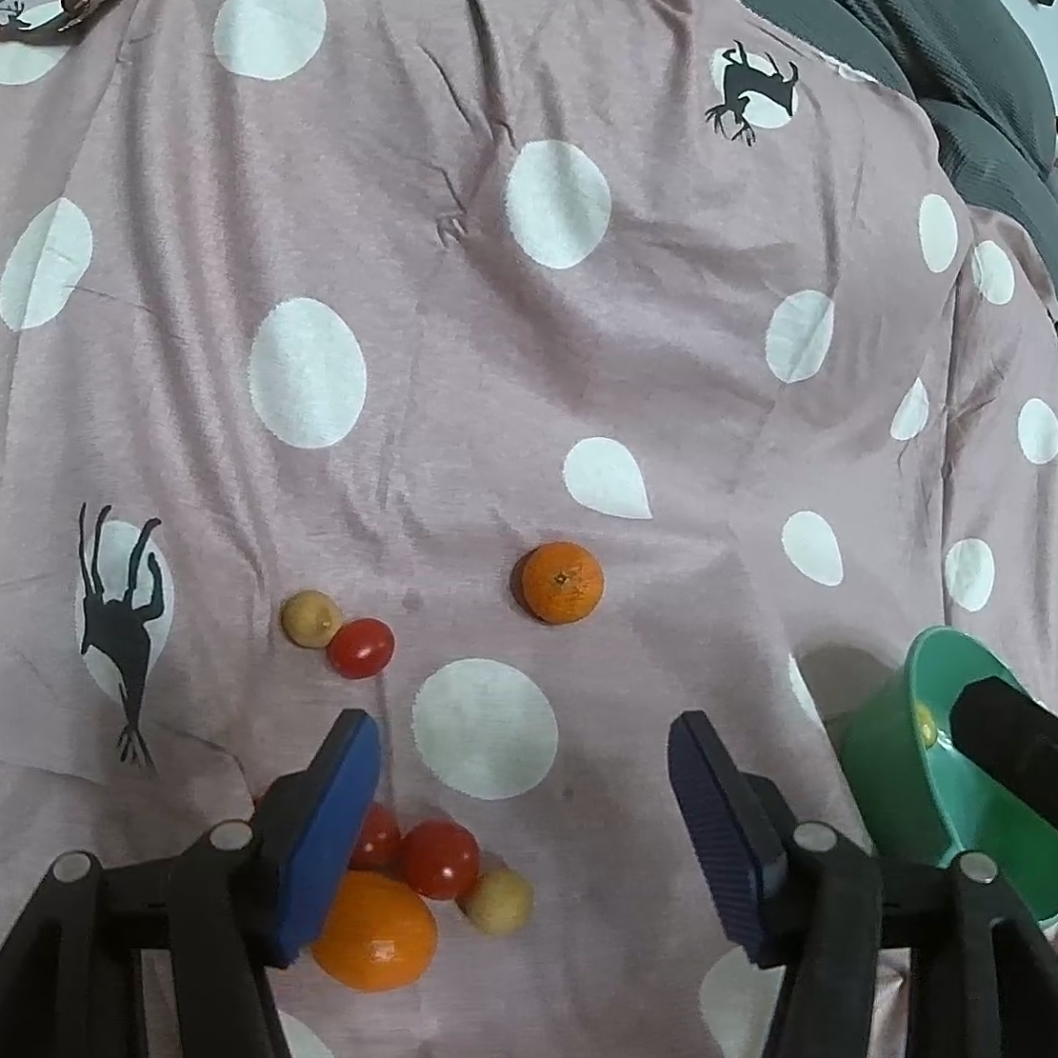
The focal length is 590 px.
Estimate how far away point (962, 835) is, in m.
0.298
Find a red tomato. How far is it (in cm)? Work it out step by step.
Pixel: (361, 648)
Opposite edges: (341, 676), (382, 622)
Span in pixels = √((382 - 341)² + (676 - 622)²) = 68 px
Real span ≈ 3.0 cm
Distance = focal length × real span / span in pixels = 590 × 3.0 / 68 = 26.0 cm
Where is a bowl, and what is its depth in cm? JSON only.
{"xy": [913, 781], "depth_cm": 22.0}
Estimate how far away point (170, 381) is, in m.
0.211
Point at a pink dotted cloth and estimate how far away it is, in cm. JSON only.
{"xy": [437, 381], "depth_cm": 30.0}
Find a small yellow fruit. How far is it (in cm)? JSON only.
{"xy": [310, 619], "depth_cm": 24.2}
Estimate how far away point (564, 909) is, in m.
0.211
